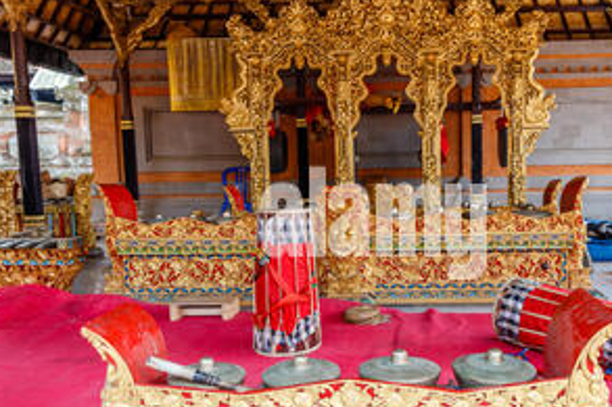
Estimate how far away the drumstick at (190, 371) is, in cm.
214.5
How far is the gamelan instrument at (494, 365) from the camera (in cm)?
219.7
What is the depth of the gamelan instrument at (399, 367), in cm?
222.3
